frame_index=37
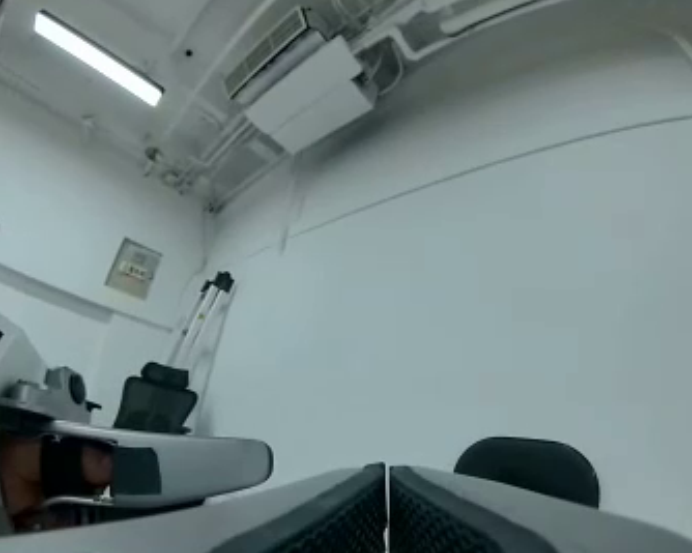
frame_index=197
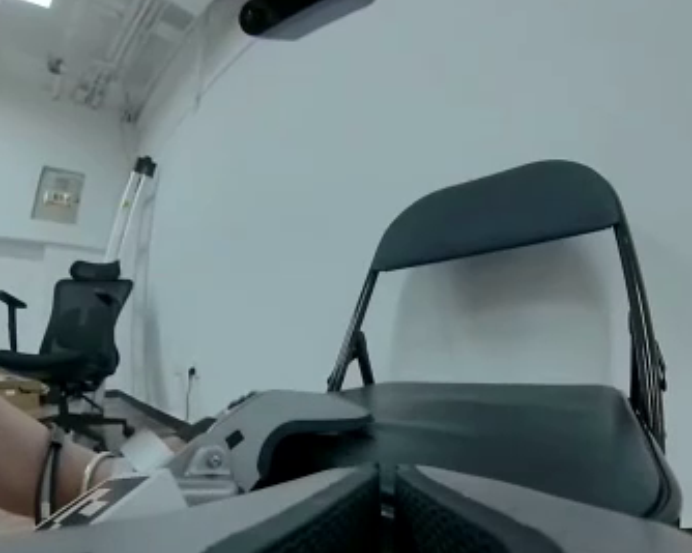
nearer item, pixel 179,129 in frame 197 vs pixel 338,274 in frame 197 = pixel 338,274 in frame 197
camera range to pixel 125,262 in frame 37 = 9.4 ft
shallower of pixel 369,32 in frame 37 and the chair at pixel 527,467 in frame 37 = the chair at pixel 527,467 in frame 37
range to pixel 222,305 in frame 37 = 8.0 ft
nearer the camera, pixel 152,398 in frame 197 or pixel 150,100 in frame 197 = pixel 152,398 in frame 197
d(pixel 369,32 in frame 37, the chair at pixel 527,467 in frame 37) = 6.3 ft
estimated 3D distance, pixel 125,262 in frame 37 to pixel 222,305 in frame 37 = 4.5 ft
